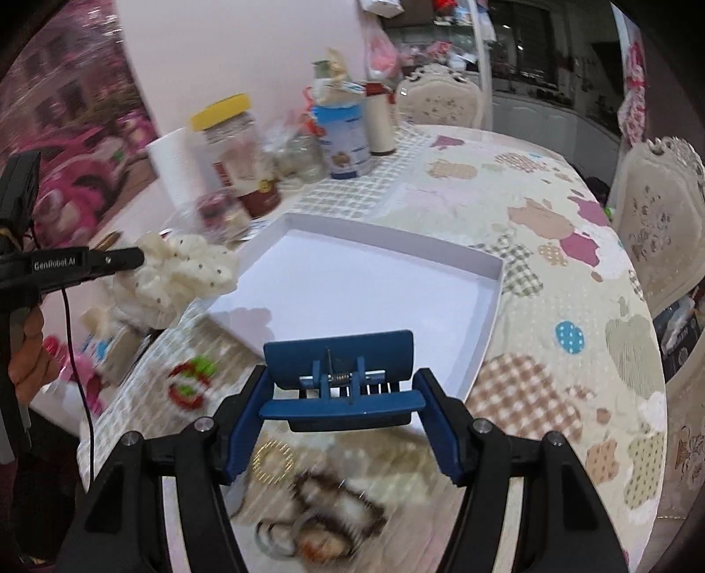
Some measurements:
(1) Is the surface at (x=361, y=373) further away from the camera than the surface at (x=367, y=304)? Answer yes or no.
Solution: no
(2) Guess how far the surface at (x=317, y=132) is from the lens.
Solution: 0.484 metres
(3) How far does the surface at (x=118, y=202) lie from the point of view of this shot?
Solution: 0.349 metres
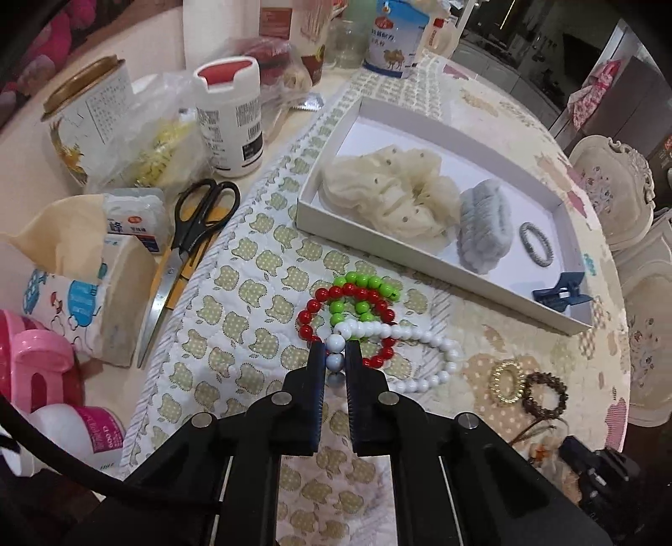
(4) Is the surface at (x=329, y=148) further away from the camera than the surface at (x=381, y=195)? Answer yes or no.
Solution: yes
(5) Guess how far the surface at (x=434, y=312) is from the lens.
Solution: 0.192 metres
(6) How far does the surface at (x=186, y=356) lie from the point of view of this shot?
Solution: 0.149 metres
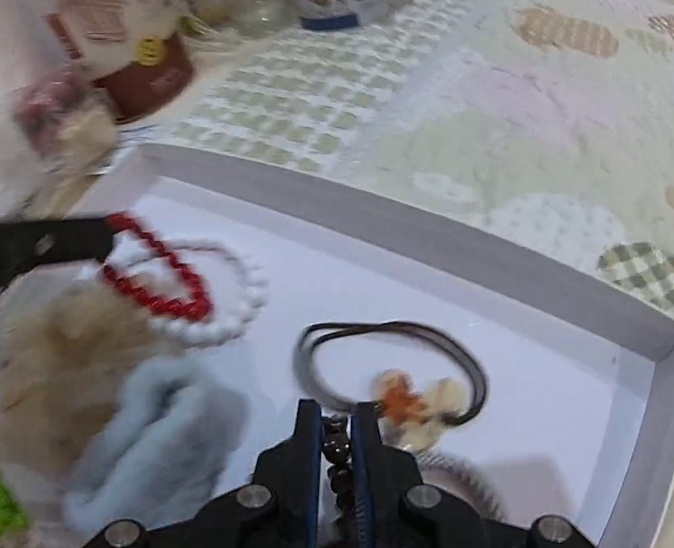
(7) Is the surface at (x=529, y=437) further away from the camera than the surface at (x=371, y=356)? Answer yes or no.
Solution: no
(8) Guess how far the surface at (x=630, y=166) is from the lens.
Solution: 0.215 metres
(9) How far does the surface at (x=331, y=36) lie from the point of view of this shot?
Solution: 0.362 metres
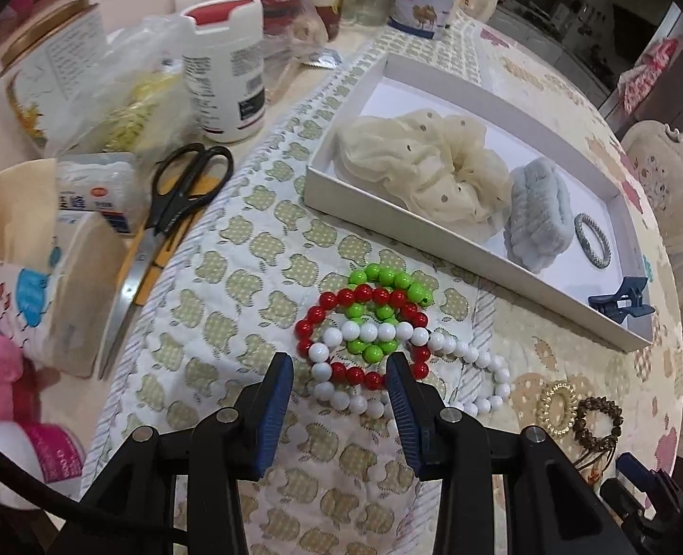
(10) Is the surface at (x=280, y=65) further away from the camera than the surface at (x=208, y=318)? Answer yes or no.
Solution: yes
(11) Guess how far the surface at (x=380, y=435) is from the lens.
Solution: 0.131 metres
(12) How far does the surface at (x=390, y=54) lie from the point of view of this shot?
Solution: 0.230 metres
